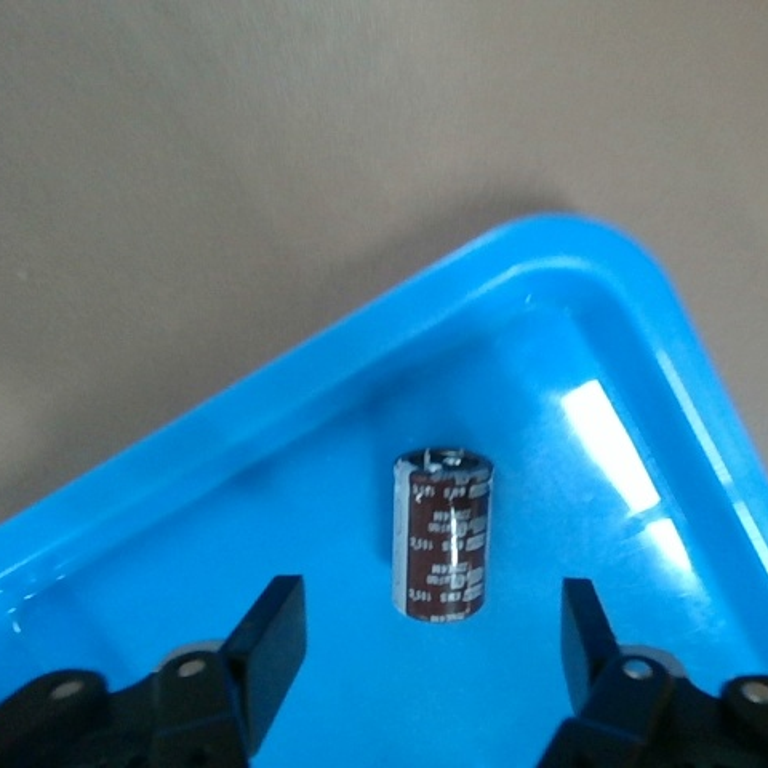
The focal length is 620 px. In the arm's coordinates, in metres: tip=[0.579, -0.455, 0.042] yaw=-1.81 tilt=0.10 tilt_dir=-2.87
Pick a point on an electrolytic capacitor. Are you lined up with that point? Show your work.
Electrolytic capacitor: pixel (445, 532)
Going straight down, the gripper lands at: (432, 589)
Gap right in the image ~ 0.005 m
Gap up in the image ~ 0.019 m
Image right, in the arm's axes = (cos(yaw), sin(yaw)) = (cos(-1.81), sin(-1.81)) = (-0.237, -0.972)
Image up, in the arm's axes = (-sin(yaw), cos(yaw)) = (0.972, -0.237)
Move = gap right * image right + gap up * image up = 0.005 * (-0.237, -0.972) + 0.019 * (0.972, -0.237) = (0.017, -0.009) m
New position = tip + move = (0.579, -0.455) + (0.017, -0.009) = (0.596, -0.464) m
Distance to move = sqrt(0.017**2 + (-0.009)**2) = 0.019 m
Lined up (within 0.02 m)? 0.019 < 0.02, so yes
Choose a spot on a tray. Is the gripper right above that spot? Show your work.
Tray: pixel (722, 479)
Going straight down, the gripper lands at: (432, 589)
Gap right in the image ~ 0.084 m
Gap up in the image ~ 0.033 m
Image right, in the arm's axes = (cos(yaw), sin(yaw)) = (cos(-1.81), sin(-1.81)) = (-0.237, -0.972)
Image up, in the arm's axes = (-sin(yaw), cos(yaw)) = (0.972, -0.237)
Move = gap right * image right + gap up * image up = 0.084 * (-0.237, -0.972) + 0.033 * (0.972, -0.237) = (0.012, -0.089) m
New position = tip + move = (0.579, -0.455) + (0.012, -0.089) = (0.591, -0.544) m
Distance to move = sqrt(0.012**2 + (-0.089)**2) = 0.090 m
Lined up (within 0.02 m)? 0.090 >= 0.02, so no
